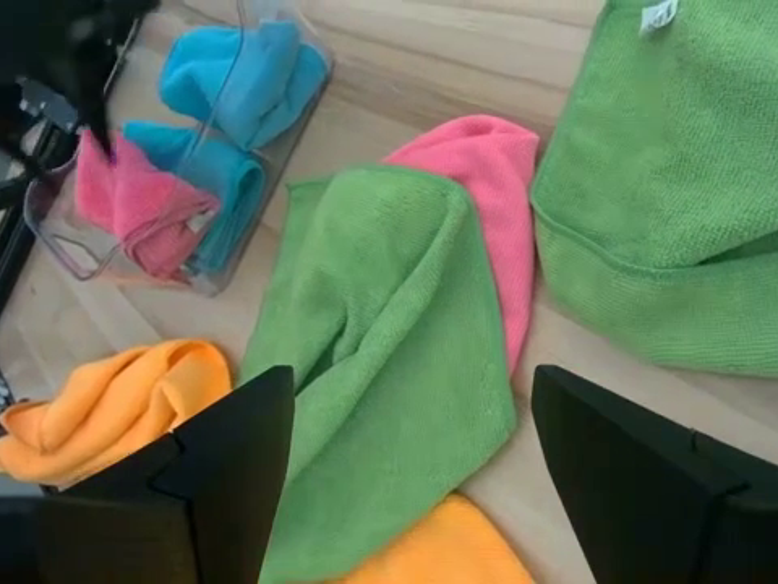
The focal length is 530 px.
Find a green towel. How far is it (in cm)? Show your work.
Position in the image: (381, 322)
Endpoints: (357, 169), (392, 538)
Size in the image = sqrt((392 - 357)^2 + (538 - 169)^2) = 371 px
Actual size: about 21.2 cm
Depth = focal length * actual size / size in the image = 530 * 21.2 / 371 = 30.3 cm
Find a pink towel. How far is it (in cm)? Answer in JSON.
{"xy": [136, 200], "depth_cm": 37.0}
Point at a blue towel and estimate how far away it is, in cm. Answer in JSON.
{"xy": [276, 75], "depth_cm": 37.9}
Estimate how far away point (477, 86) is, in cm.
33.7
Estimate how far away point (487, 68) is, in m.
0.336
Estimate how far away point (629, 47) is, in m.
0.282
